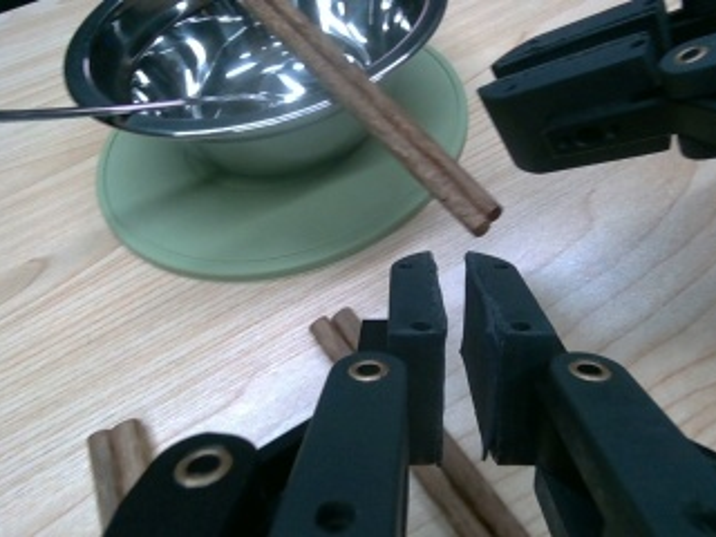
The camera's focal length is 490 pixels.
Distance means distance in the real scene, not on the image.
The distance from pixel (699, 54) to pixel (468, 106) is 13.2 cm.
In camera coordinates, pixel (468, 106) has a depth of 20.7 cm.
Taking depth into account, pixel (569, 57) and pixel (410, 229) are 8.5 cm apart.
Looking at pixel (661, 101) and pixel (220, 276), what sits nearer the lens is pixel (661, 101).
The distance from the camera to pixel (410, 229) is 17.5 cm.
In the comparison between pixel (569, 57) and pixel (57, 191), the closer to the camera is pixel (569, 57).
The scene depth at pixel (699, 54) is 7.9 cm.
